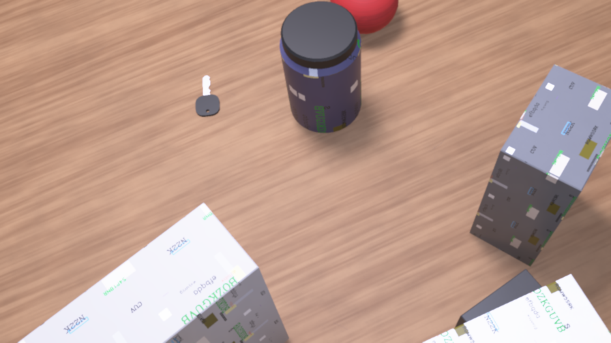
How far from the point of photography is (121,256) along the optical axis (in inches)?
25.54

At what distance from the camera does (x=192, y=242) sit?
0.435 metres

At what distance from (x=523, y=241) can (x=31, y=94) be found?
0.554 metres

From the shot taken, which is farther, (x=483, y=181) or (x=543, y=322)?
(x=483, y=181)

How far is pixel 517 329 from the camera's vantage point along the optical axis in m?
0.316

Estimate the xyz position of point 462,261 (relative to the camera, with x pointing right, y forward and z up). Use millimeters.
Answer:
(147, 619, -85)

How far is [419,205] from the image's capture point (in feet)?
2.129

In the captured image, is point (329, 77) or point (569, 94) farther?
point (329, 77)

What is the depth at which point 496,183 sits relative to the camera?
52.7cm

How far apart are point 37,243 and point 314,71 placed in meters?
0.329

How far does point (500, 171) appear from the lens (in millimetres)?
511

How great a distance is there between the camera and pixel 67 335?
0.413 m

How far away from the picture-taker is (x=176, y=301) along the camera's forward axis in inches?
16.43

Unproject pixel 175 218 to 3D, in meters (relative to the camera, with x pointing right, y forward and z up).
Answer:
(-0.131, 0.663, -0.048)

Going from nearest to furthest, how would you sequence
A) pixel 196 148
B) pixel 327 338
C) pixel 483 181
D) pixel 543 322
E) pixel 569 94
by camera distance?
pixel 543 322 < pixel 569 94 < pixel 327 338 < pixel 483 181 < pixel 196 148

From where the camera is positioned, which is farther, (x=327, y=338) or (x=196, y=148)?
(x=196, y=148)

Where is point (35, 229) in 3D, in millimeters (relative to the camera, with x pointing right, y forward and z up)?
(-276, 670, -59)

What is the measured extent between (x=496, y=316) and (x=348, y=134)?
1.284 feet

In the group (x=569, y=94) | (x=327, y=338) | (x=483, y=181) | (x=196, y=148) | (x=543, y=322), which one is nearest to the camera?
(x=543, y=322)

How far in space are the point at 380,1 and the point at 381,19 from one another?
0.020m

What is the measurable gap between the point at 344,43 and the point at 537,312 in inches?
13.20

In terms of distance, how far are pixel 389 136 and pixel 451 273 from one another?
0.520ft

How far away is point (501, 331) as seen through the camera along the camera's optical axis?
0.317 metres
